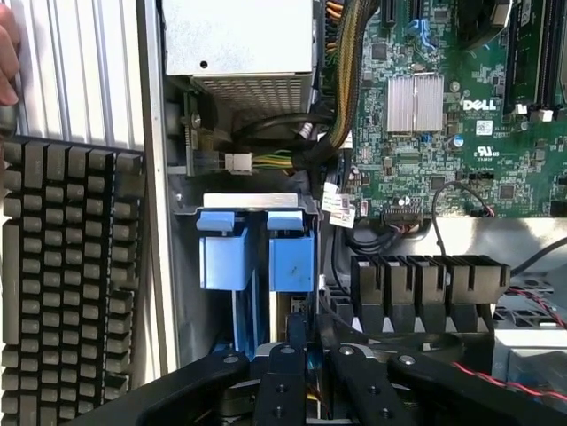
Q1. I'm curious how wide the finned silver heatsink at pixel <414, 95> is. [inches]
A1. 1.7 in

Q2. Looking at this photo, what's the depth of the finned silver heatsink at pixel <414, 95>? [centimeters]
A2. 27.9 cm

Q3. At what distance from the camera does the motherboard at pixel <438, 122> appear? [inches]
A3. 10.9 in

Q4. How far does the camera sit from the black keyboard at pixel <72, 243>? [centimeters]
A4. 30.8 cm

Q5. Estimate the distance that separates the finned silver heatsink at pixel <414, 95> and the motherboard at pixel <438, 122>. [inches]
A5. 1.1 in

